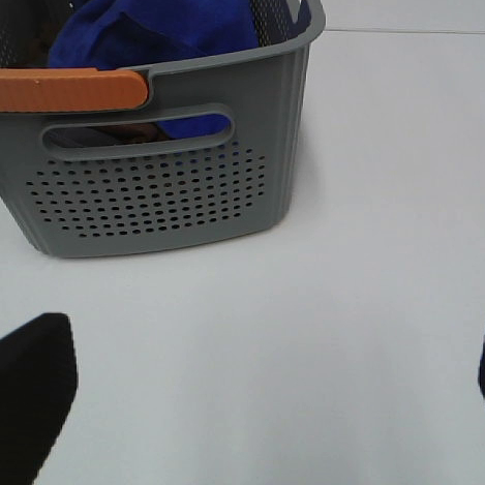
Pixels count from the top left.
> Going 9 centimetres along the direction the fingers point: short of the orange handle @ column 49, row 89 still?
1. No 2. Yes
2.
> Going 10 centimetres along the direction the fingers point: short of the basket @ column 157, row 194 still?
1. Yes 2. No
1.
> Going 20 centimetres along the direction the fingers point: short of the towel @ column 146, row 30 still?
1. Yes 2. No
1.
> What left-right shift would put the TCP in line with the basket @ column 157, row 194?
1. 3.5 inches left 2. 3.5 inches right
1.
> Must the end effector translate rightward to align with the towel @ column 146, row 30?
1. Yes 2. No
2.
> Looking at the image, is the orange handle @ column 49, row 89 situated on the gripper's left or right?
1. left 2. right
1.
